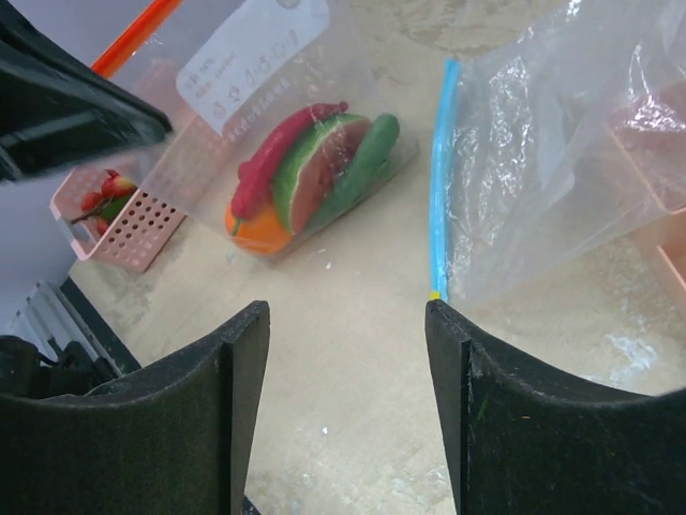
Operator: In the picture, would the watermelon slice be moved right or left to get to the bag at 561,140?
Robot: right
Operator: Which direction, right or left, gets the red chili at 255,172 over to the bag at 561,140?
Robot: right
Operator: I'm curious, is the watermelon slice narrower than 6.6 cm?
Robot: yes
